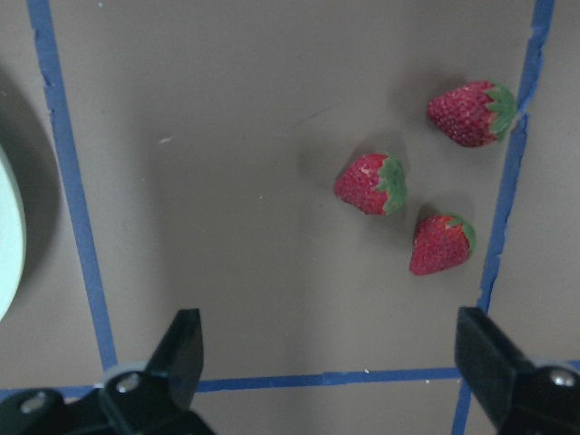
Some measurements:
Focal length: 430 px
measured fingertip distance to the sharp strawberry @ (444, 245) (millimetres): 90
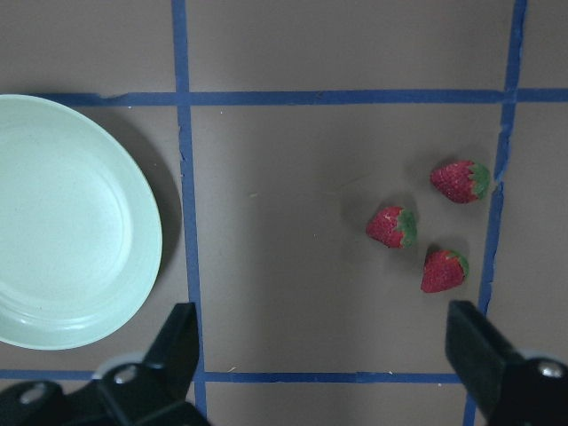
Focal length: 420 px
measured fingertip distance to the sharp strawberry @ (446, 268) (millimetres): 177
